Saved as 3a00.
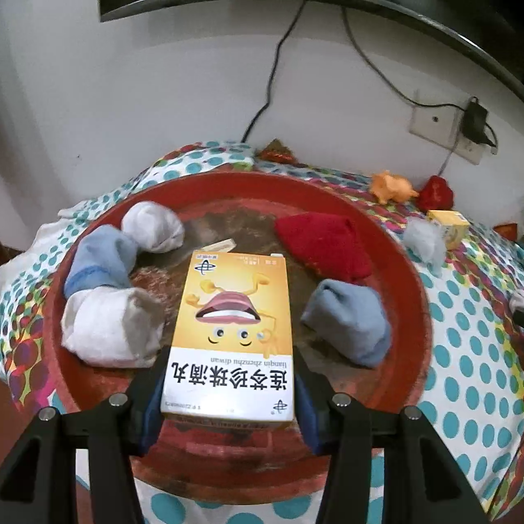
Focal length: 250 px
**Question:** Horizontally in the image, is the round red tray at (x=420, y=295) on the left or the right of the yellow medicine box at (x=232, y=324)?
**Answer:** Right

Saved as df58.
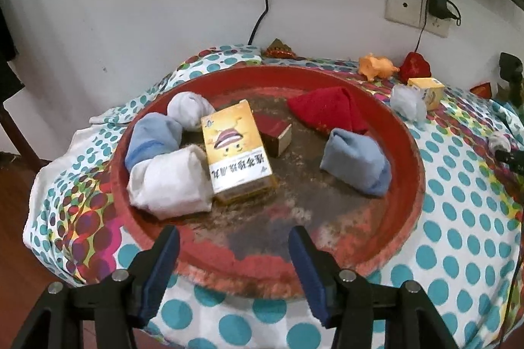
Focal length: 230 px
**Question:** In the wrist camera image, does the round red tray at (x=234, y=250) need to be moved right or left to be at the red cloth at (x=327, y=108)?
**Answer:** Right

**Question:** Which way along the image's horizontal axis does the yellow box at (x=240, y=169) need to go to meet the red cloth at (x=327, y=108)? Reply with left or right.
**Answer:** Right

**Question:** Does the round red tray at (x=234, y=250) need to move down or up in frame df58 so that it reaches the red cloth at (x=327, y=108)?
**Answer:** Up

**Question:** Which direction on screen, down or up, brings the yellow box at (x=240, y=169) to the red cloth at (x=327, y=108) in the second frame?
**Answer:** Up

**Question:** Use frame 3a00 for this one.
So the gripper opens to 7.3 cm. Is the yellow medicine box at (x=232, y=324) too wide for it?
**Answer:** No

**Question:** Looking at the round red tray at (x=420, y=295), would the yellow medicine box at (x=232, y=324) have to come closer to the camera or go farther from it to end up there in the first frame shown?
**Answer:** Farther

